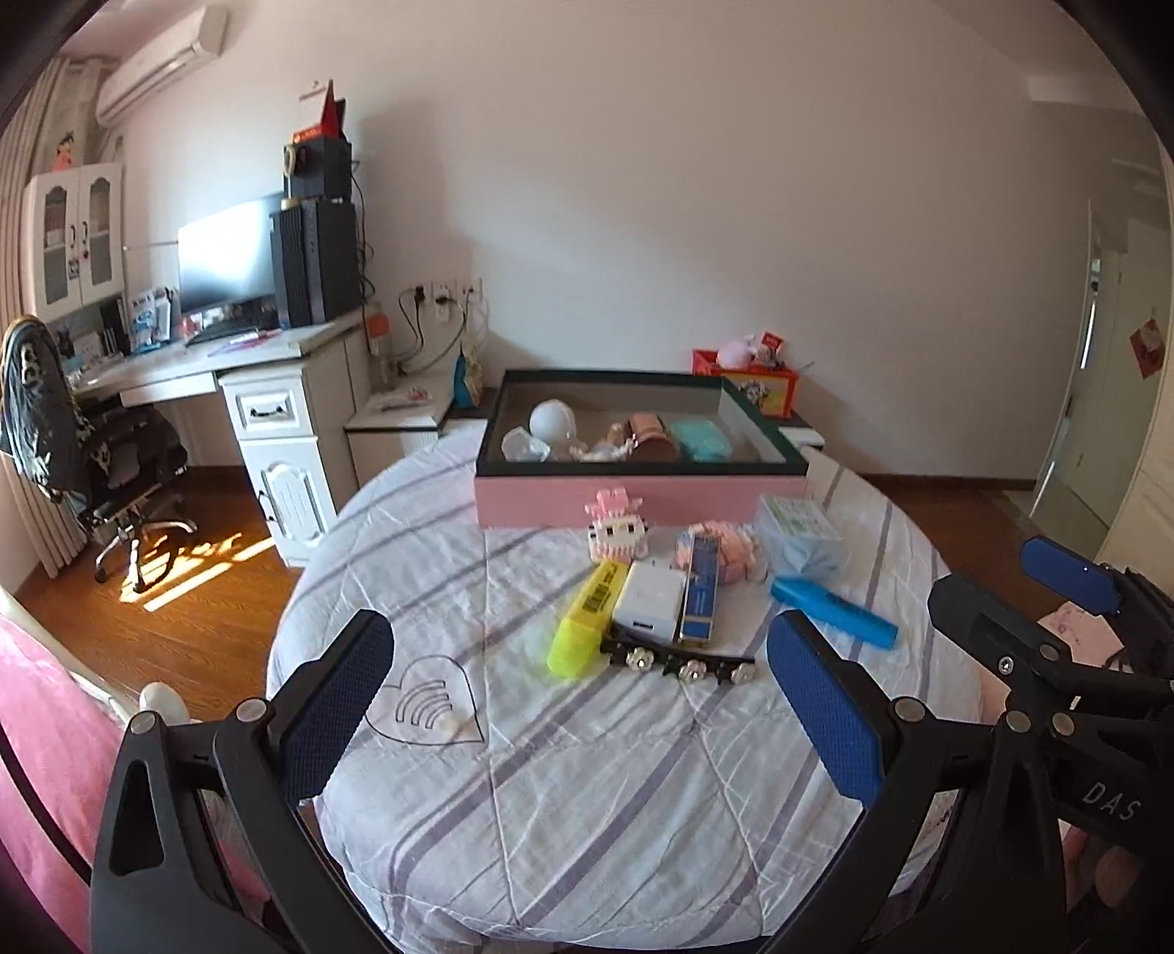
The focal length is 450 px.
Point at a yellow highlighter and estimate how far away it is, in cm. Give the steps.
Position in the image: (584, 621)
Edges: (566, 610), (609, 626)
Size in the image = √((609 - 566)² + (626 - 610)²) = 46 px
Physical size ≈ 2.7 cm
Distance from the camera = focal length × physical size / size in the image = 450 × 2.7 / 46 = 26.4 cm
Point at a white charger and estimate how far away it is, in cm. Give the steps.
Position in the image: (648, 600)
Edges: (623, 587), (681, 609)
Size in the image = √((681 - 623)² + (609 - 587)²) = 62 px
Physical size ≈ 3.9 cm
Distance from the camera = focal length × physical size / size in the image = 450 × 3.9 / 62 = 28.3 cm
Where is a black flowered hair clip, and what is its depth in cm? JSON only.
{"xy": [679, 665], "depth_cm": 23.9}
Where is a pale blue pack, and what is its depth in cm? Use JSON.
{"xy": [800, 544], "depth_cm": 28.8}
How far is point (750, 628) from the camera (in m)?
0.273
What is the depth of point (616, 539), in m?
0.323
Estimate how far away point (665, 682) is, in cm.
23.7
